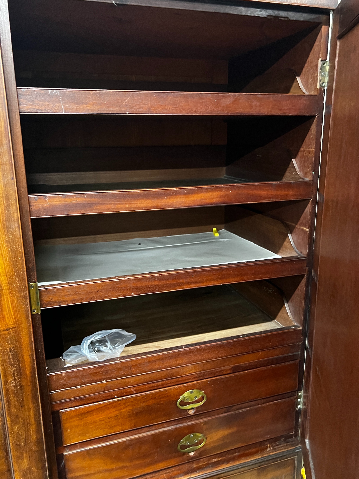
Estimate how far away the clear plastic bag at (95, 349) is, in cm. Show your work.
Opposite edges: (62, 355), (136, 337)
True size: about 23.4 cm
Size in pixels = sqrt((136 - 62)^2 + (355 - 337)^2) = 76 px
Focal length: about 360 px
Distance from the camera = focal length * true size / size in pixels = 360 * 23.4 / 76 = 110.8 cm
